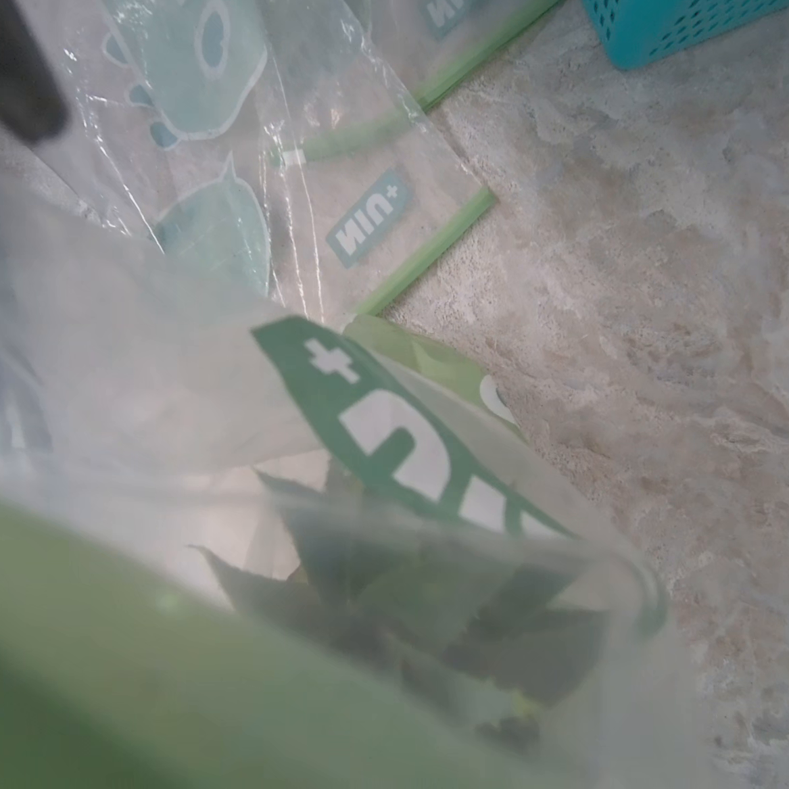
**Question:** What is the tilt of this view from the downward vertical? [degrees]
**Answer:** 10

